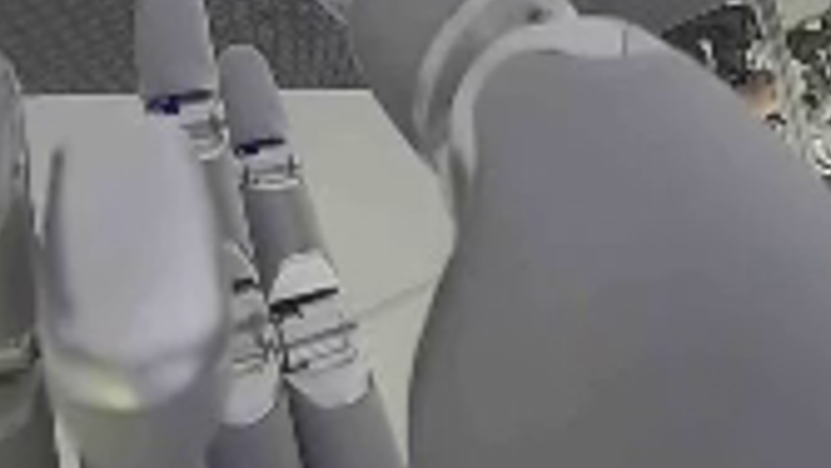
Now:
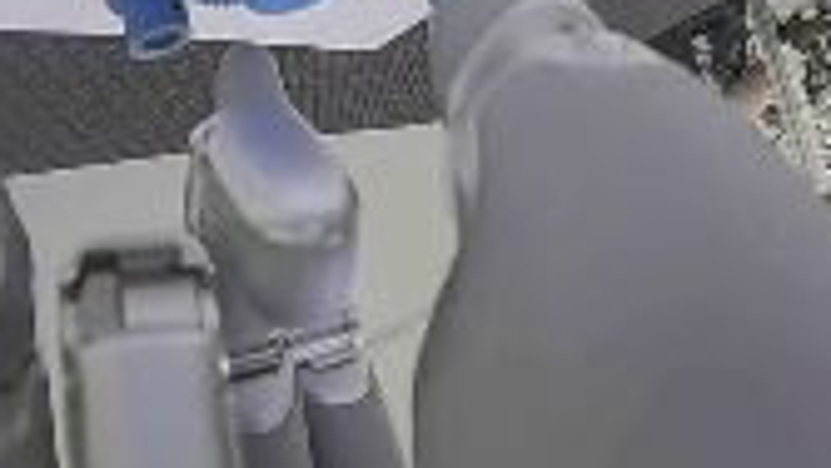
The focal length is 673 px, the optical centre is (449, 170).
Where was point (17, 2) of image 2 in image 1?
out of view
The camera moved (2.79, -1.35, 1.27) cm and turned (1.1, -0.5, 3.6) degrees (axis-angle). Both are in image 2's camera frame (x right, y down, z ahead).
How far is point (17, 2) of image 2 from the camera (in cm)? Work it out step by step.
Same point in image 1: out of view, so can't triangulate
Depth by eye ≈ 14.6 cm
